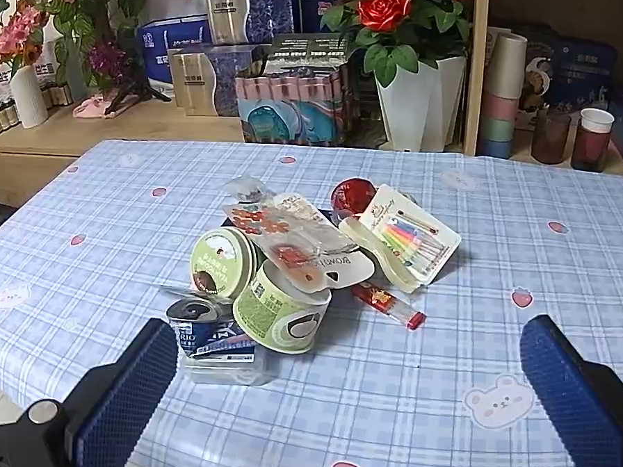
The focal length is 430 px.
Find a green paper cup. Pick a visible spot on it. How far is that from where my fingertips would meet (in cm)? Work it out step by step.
Where the fingertips would meet: pixel (354, 322), depth ≈ 12.9 cm
Green paper cup: pixel (281, 317), depth ≈ 36.0 cm
Forward = object depth − fingertip depth = 36.0 − 12.9 = 23.1 cm
Right of the fingertips ≈ -6.1 cm
Down from the fingertips ≈ 6.2 cm
Total distance = √(forward² + right² + down²) = √(23.1² + (-6.1)² + 6.2²) = 24.7 cm
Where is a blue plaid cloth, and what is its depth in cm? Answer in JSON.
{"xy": [393, 431], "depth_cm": 32.8}
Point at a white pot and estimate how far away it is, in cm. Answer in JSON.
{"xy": [23, 85], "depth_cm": 100.5}
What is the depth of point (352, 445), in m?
0.318
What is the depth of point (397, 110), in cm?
73.7
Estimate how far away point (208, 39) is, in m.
0.995
